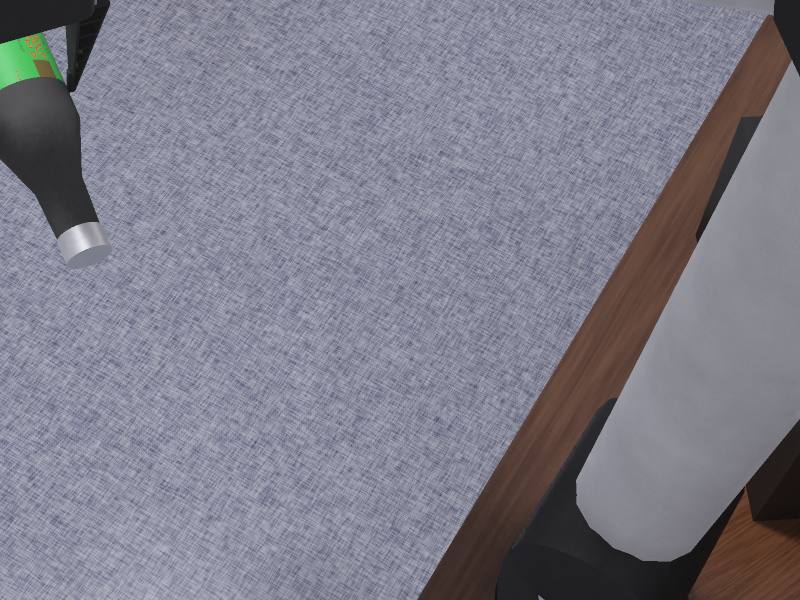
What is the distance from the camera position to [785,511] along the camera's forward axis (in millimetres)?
1096

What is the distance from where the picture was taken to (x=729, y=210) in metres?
0.569

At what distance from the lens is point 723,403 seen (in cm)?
64.9

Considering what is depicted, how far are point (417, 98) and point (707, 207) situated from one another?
43.34 inches

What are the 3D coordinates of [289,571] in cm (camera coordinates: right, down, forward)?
(-14.4, 35.3, 187.1)

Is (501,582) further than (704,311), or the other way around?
(501,582)

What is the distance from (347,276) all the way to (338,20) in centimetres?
47.5

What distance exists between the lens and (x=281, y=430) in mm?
1967

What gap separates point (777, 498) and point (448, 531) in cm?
87.5

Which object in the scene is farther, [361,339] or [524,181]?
[524,181]

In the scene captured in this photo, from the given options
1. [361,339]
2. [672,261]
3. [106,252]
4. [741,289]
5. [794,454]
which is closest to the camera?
[741,289]

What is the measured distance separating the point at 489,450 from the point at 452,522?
0.116 m

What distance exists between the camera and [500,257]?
83.02 inches

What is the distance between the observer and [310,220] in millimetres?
2131

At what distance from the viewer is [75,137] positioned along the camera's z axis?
92.2 cm

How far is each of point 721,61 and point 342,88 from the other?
60.6cm

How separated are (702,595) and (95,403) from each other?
1.109 m

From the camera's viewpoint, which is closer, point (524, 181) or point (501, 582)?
point (501, 582)

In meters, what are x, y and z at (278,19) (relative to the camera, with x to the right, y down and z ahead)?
(-0.195, -0.451, 2.314)

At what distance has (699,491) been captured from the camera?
74.0cm

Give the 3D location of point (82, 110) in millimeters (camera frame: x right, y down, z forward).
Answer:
(-489, -292, 2218)

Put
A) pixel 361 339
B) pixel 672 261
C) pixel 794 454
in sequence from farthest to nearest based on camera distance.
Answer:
1. pixel 361 339
2. pixel 672 261
3. pixel 794 454

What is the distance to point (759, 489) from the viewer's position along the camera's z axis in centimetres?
109.0
